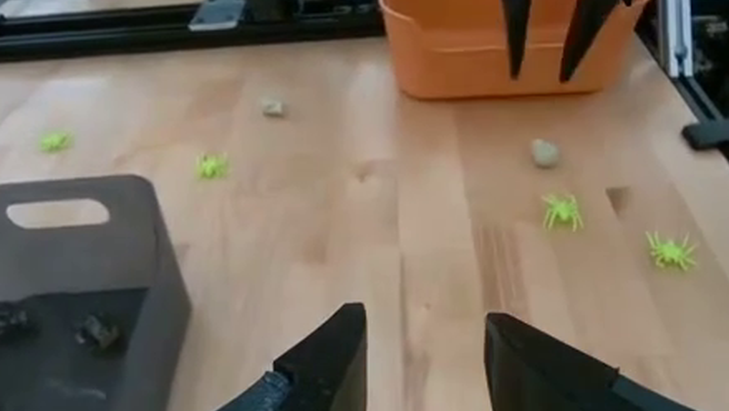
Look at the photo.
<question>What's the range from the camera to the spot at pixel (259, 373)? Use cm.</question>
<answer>28.2 cm</answer>
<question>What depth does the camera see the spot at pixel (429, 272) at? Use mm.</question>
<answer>324 mm</answer>
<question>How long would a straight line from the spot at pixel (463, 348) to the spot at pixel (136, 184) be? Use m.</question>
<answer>0.192 m</answer>
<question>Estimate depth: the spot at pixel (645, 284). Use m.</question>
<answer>0.304 m</answer>
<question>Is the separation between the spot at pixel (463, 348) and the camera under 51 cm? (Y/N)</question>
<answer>Y</answer>
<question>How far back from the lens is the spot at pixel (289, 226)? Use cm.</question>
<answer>36.6 cm</answer>
